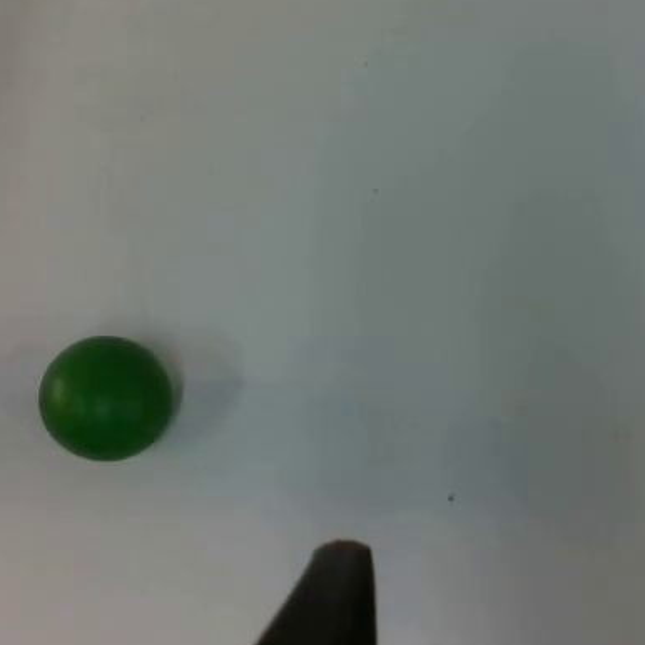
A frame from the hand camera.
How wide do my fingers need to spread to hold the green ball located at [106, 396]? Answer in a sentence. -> From the image, the width of the green ball located at [106, 396] is estimated at 4.4 centimeters.
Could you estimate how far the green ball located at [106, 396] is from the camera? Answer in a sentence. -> The estimated depth of the green ball located at [106, 396] from the camera is 34.7 centimeters.
